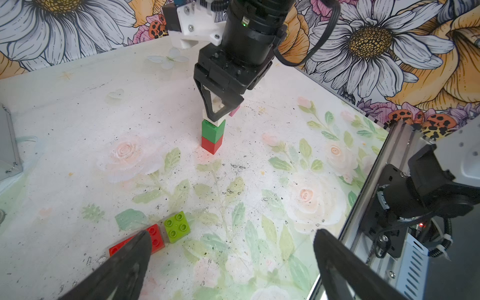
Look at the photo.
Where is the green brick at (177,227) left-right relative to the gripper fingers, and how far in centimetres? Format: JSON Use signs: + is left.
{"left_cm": 9}
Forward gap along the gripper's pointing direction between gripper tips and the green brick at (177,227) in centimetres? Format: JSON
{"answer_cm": 11}
